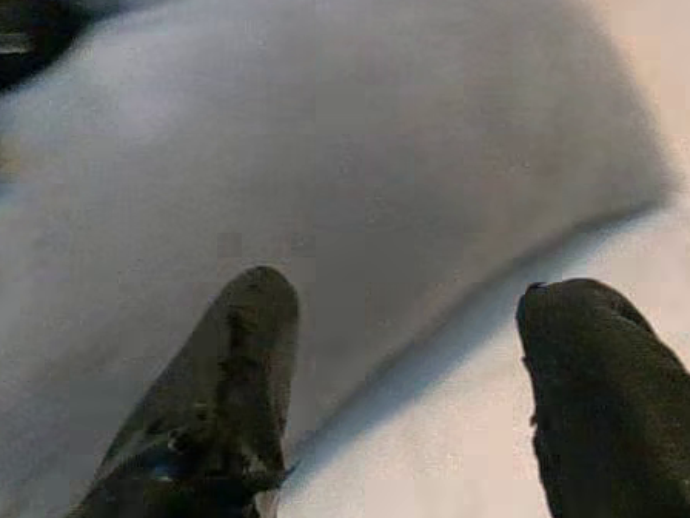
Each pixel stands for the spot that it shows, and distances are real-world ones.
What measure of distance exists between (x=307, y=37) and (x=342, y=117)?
0.120 feet

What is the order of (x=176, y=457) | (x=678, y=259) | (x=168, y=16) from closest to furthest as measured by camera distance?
(x=176, y=457) → (x=168, y=16) → (x=678, y=259)

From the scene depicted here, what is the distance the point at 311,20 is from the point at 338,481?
20.4 centimetres

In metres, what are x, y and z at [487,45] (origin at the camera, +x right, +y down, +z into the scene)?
(0.065, -0.098, 0.285)

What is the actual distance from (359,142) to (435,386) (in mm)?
130

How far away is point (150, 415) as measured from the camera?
6.8 centimetres

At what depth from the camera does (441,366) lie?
12.62 inches

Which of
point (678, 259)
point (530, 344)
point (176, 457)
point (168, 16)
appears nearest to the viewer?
point (176, 457)

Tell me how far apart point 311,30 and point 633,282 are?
0.208 metres

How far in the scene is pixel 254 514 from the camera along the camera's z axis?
0.068 m

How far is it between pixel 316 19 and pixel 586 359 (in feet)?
0.725

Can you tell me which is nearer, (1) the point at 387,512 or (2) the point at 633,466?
(2) the point at 633,466

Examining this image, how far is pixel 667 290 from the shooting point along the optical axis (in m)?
0.314

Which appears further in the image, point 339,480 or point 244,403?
point 339,480

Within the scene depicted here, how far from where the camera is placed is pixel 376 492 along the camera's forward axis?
0.280 meters

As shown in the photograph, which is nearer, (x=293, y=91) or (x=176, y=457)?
(x=176, y=457)

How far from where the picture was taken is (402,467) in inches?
11.23

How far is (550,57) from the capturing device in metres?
0.303

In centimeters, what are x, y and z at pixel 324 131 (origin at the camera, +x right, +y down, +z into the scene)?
(-0.8, -5.1, 25.3)

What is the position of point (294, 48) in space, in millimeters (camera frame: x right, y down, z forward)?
(-20, -86, 255)

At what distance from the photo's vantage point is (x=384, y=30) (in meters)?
0.269

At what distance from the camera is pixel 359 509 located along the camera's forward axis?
0.909ft
